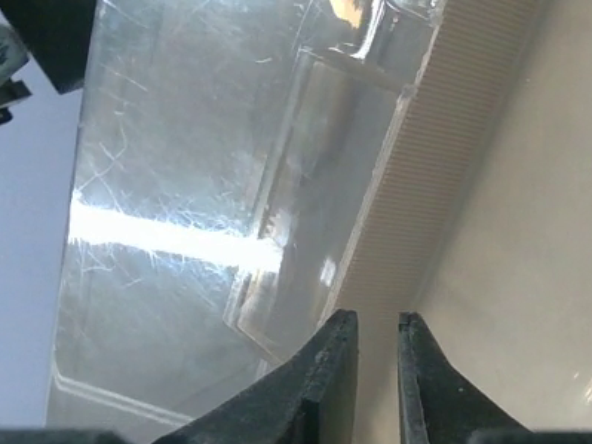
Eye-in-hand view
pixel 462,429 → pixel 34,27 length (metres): 0.32
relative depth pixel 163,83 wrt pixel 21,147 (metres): -0.34
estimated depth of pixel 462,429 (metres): 0.08
